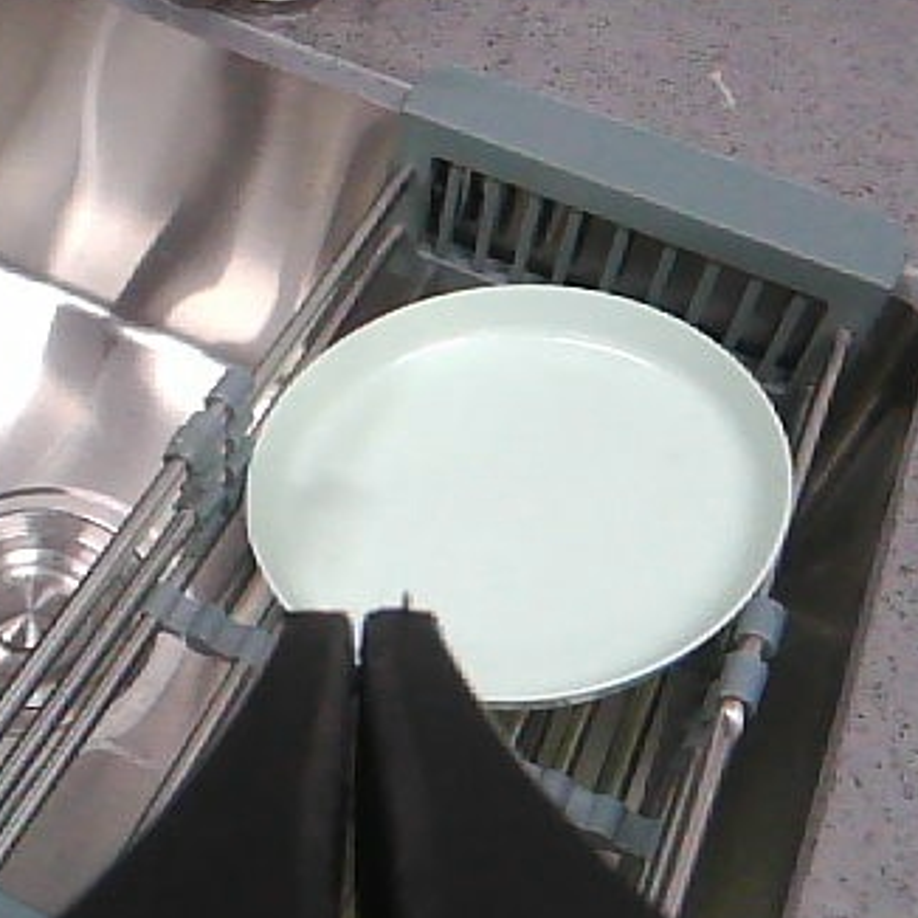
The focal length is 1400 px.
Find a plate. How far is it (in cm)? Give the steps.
Position in the image: (547, 466)
Endpoints: (299, 376), (752, 590)
Size in pixels = sqrt((752 - 299)**2 + (590 - 376)**2) = 501 px
Real size ~ 17.3 cm
Depth = focal length * real size / size in pixels = 1400 * 17.3 / 501 = 48.3 cm
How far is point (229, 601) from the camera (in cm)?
46.8
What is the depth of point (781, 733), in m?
0.40
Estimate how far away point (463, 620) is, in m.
0.45
